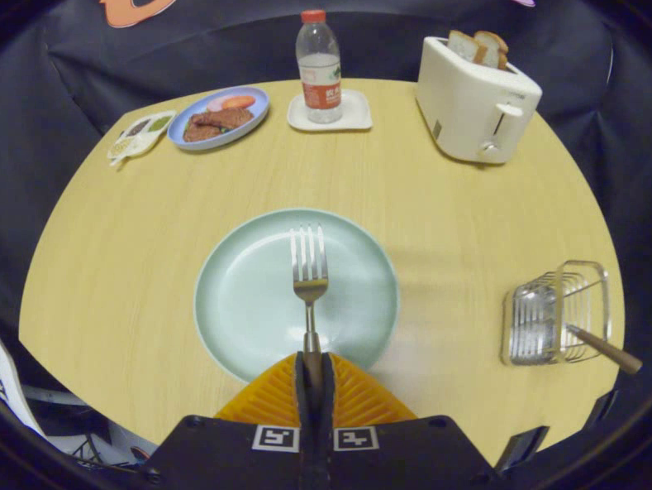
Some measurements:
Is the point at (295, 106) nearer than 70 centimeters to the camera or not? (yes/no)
yes
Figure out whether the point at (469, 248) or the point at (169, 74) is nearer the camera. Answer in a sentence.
Depth-wise, of the point at (169, 74) and the point at (469, 248), the nearer is the point at (469, 248).
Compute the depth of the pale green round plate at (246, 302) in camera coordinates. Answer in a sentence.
The pale green round plate at (246, 302) sits 26.9 centimeters from the camera.
